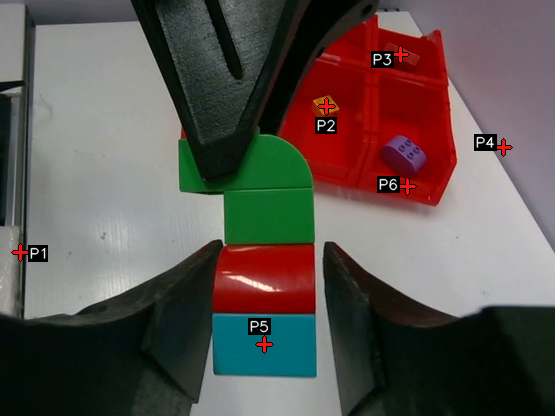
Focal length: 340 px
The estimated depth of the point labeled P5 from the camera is 10 centimetres.
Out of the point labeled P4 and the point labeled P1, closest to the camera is the point labeled P1.
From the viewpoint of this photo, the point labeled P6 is 46 centimetres away.
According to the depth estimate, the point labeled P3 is 59 centimetres from the camera.
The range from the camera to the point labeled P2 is 53 centimetres.
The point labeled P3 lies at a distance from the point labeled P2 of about 19 centimetres.
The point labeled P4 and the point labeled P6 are 23 centimetres apart.
